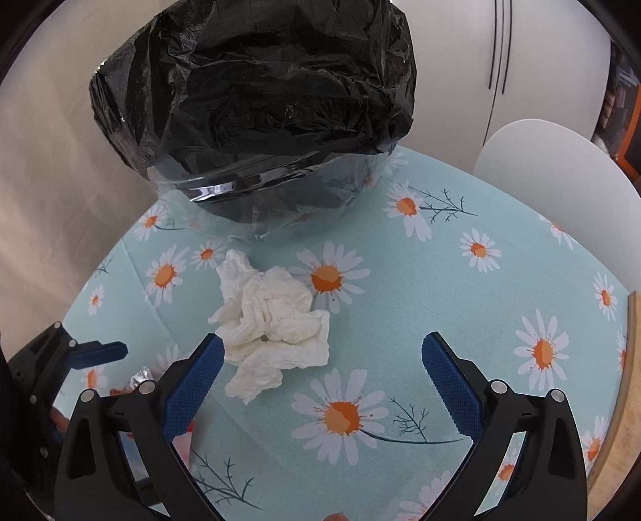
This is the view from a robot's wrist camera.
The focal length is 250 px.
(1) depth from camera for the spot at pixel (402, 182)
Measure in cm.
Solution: Close to 22.6 centimeters.
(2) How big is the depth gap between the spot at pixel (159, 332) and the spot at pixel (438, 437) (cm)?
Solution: The spot at pixel (159, 332) sits 6.7 centimeters further back.
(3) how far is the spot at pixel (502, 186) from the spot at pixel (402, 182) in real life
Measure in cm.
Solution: Estimated: 18.4 centimeters.
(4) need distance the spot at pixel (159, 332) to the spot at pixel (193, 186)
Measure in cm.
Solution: They're about 13.5 centimeters apart.
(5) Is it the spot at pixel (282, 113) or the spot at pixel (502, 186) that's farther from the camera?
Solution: It's the spot at pixel (502, 186).
